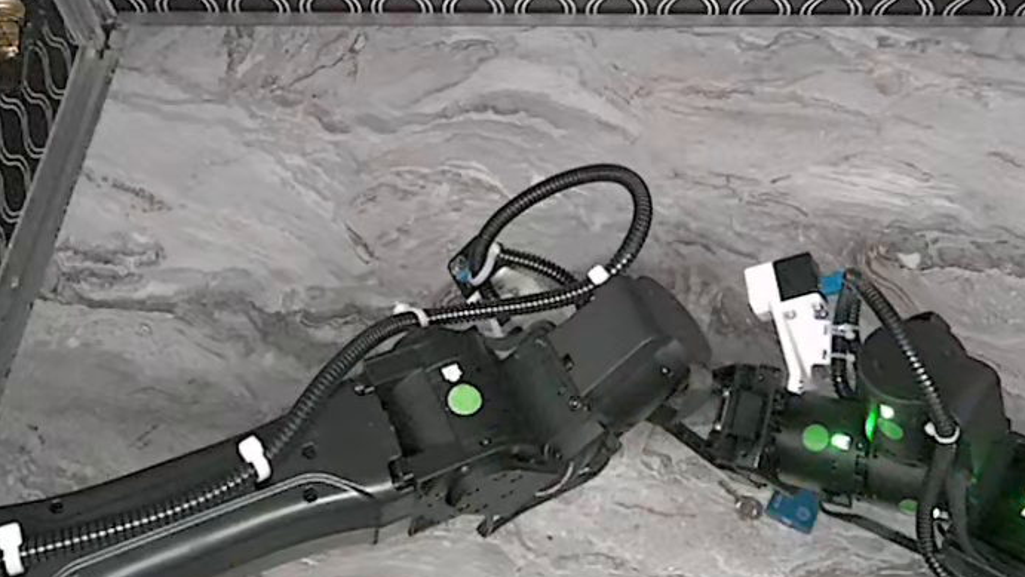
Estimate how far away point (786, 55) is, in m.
1.19
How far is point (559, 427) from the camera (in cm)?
53.2
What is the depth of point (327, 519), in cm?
46.5
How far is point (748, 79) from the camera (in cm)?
117.7
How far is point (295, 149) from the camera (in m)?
1.12
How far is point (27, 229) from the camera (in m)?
1.12
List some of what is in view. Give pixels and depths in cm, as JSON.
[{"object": "brass object in black basket", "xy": [3, 9], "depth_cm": 82.8}]
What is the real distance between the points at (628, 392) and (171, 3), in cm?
89.7
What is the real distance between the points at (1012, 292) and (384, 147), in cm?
61.3
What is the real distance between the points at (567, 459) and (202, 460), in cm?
17.7
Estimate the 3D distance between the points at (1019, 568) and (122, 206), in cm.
84.2
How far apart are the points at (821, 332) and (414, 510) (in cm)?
31.8
